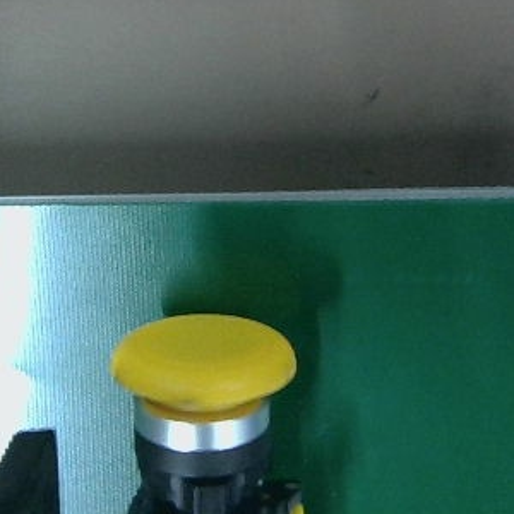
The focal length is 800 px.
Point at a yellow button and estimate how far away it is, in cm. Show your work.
Location: (189, 362)
Edge pixels: (112, 363), (295, 363)
Apparent size = 295 − 112 = 183 px
True size ≈ 4.0 cm
Depth = focal length × true size ÷ apparent size = 800 × 4.0 ÷ 183 = 17.5 cm
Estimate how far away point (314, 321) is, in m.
0.188
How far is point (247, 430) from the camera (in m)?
0.167
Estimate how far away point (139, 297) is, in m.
0.192
